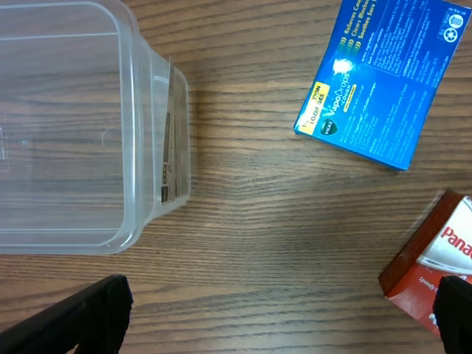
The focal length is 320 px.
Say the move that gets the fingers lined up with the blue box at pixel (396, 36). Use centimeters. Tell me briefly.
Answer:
Approximately 7.6 cm right and 6.8 cm up.
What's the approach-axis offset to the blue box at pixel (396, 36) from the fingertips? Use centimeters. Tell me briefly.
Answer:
Estimated 15.7 cm.
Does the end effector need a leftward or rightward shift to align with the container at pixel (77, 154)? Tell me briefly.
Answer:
The container at pixel (77, 154)? left.
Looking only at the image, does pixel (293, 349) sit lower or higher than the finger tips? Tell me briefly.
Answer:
In the image, pixel (293, 349) appears lower than the finger tips.
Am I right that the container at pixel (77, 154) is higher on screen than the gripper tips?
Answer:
Yes.
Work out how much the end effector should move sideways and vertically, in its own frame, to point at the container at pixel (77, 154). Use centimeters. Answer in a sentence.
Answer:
It's 17.3 cm left and 2.5 cm down.
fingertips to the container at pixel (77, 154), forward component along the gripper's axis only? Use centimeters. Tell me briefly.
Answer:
18.3 cm forward.
